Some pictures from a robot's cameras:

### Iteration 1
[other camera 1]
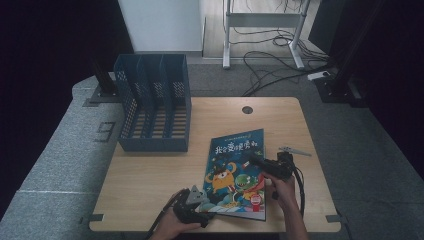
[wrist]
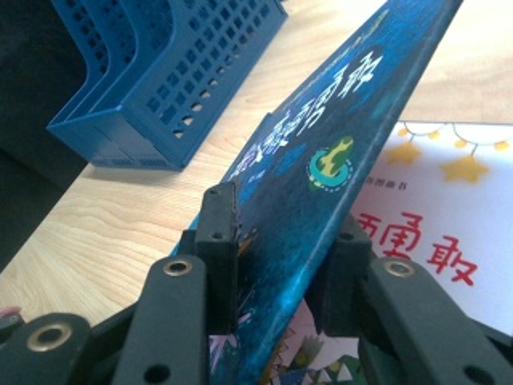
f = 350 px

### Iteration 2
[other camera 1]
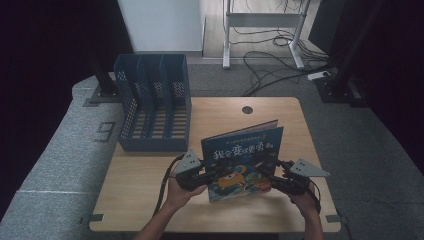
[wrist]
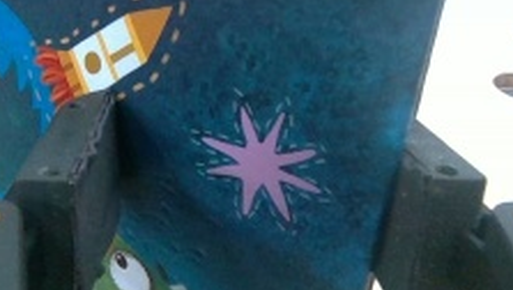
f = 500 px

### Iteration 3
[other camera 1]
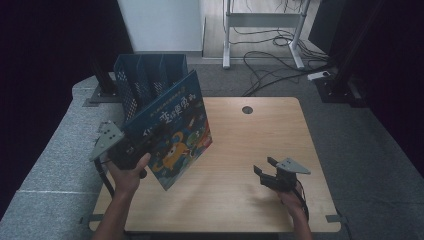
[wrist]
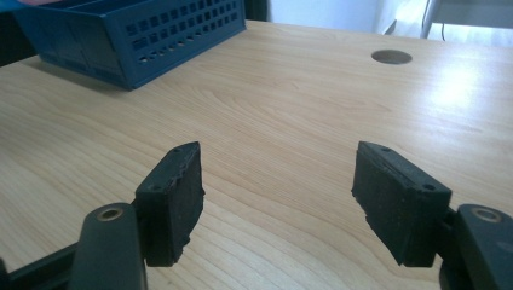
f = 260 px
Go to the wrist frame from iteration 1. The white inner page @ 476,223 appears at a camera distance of 15.9 cm.
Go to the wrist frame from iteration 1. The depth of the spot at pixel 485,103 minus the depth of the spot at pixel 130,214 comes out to -17.1 cm.
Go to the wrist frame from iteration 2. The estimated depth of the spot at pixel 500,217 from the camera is 7.6 cm.
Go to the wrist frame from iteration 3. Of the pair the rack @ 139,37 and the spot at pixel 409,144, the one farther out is the rack @ 139,37.
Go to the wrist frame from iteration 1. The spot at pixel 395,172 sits 20.2 cm from the camera.
